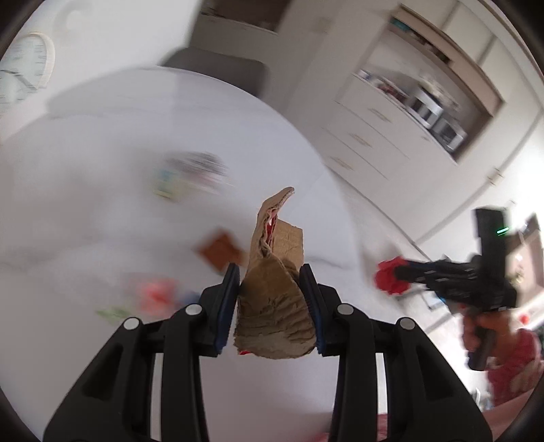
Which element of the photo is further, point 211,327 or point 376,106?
point 376,106

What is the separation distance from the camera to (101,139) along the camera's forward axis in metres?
0.32

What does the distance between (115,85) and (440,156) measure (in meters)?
2.14

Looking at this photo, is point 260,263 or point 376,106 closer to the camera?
point 260,263

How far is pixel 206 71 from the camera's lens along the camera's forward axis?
0.68 meters

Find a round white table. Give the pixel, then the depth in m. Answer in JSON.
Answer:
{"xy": [102, 143], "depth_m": 0.315}

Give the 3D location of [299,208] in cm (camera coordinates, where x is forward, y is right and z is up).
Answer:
(40.6, 6.2, 2.7)

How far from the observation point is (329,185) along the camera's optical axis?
19.47 inches

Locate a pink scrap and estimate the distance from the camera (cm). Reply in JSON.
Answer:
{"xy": [156, 294], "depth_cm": 22.6}

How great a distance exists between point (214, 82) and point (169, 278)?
723 millimetres

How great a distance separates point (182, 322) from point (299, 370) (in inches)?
9.93

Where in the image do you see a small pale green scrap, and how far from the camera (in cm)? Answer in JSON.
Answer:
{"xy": [111, 312], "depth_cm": 18.7}

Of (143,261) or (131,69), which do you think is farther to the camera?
(131,69)

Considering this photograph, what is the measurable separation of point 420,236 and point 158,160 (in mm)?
2312

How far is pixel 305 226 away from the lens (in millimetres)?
386

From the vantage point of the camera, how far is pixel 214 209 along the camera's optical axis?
33.1 centimetres

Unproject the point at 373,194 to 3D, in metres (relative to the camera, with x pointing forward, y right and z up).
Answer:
(1.848, 1.038, 0.263)

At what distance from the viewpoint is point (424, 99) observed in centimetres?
110.1

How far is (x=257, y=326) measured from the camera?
0.291 ft

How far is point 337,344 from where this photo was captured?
2.39 inches

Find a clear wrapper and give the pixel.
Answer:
[194,170]
